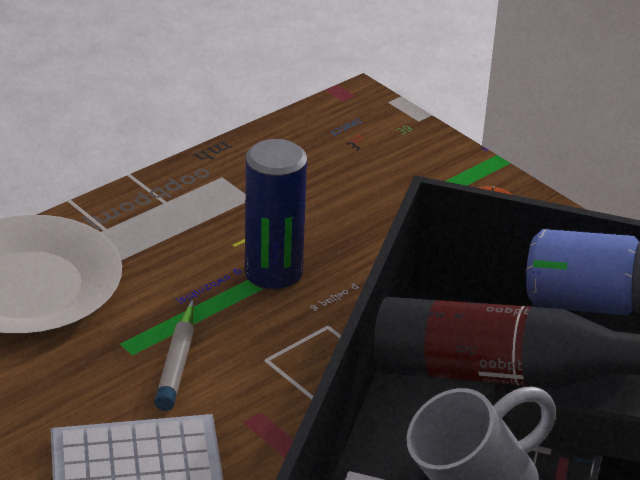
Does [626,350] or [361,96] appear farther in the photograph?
[361,96]

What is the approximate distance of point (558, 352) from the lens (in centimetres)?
119.4

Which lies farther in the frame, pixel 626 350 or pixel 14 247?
pixel 14 247

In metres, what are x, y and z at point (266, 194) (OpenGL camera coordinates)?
(-0.046, 0.039, -1.393)

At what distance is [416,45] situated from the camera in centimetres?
304.8

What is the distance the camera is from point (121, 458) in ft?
4.14

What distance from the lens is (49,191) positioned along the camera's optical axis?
8.632 ft

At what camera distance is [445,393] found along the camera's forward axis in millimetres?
1127

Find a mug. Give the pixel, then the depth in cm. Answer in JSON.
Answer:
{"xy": [465, 428], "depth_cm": 115.4}

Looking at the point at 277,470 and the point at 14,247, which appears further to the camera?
the point at 14,247

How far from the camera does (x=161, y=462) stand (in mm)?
1263

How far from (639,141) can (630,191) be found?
0.07 meters

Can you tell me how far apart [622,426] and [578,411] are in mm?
34

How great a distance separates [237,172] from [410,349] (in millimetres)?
433

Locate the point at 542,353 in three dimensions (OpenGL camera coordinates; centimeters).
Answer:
(16.4, -8.4, -119.7)

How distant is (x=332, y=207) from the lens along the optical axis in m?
1.57

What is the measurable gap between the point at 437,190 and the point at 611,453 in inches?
11.88

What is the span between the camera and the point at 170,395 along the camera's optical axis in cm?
132.4
